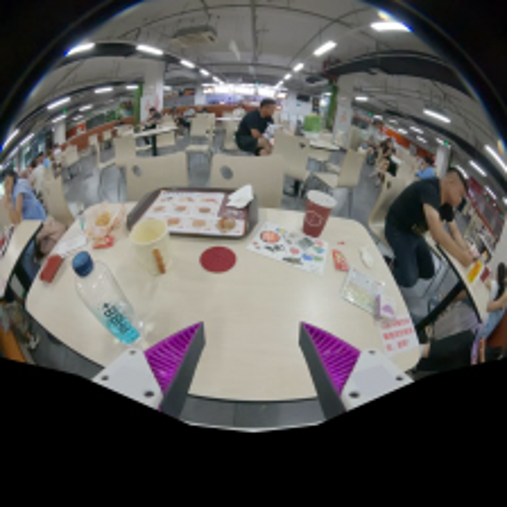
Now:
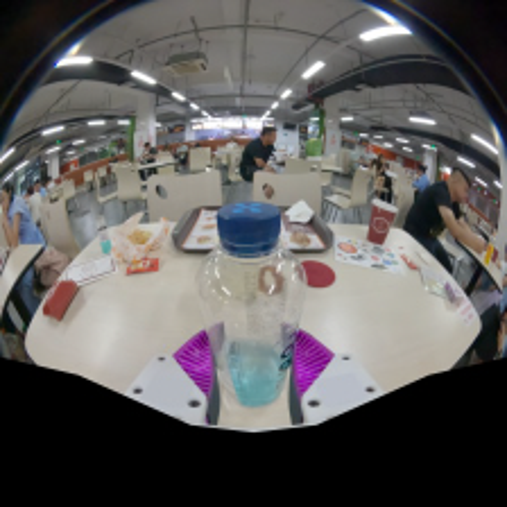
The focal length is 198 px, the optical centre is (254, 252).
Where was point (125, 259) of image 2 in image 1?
[94, 236]
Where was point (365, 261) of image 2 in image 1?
[280, 253]
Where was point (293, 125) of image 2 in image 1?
[306, 97]
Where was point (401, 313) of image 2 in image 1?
[285, 314]
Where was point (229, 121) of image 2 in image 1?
[241, 87]
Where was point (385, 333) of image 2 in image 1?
[251, 328]
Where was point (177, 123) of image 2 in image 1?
[188, 86]
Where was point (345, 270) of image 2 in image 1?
[250, 259]
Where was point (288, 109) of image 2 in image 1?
[302, 81]
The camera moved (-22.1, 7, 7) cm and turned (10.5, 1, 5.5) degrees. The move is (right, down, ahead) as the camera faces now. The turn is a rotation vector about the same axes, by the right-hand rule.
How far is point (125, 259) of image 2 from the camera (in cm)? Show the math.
Same point in image 1: (94, 236)
Lens distortion: too large to triangulate
Depth: about 39.0 cm
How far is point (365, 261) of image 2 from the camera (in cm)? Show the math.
Same point in image 1: (280, 253)
Lens distortion: too large to triangulate
Depth: about 44.9 cm
